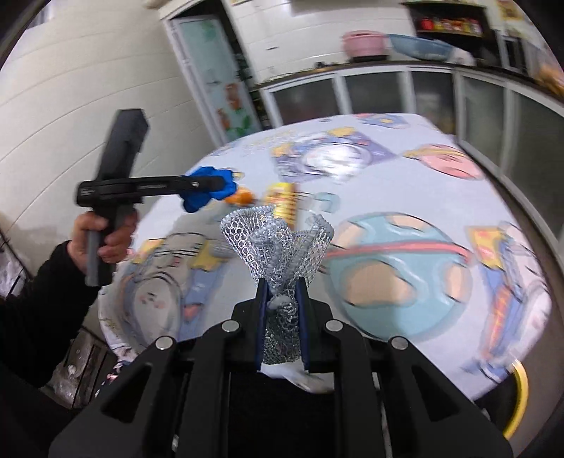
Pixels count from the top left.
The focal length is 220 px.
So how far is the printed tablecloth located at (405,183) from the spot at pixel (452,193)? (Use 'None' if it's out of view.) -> about 8.7 centimetres
